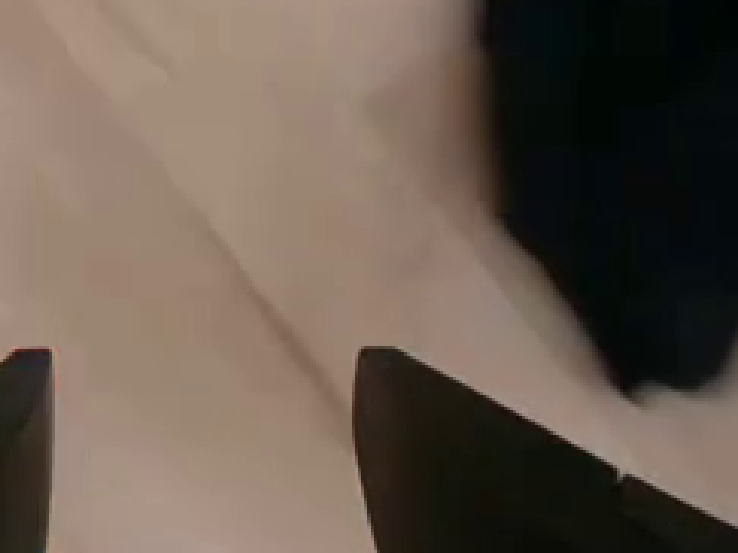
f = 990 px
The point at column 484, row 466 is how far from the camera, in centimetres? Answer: Depth: 8.2 cm.
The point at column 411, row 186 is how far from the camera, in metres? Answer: It's roughly 0.245 m from the lens.
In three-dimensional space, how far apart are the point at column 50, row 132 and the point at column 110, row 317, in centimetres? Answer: Somewhere around 4.6 cm.
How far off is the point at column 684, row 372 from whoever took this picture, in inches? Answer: The depth is 9.9 in.
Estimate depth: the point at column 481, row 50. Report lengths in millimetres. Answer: Depth: 247 mm.
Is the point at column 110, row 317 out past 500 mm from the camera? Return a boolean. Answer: false
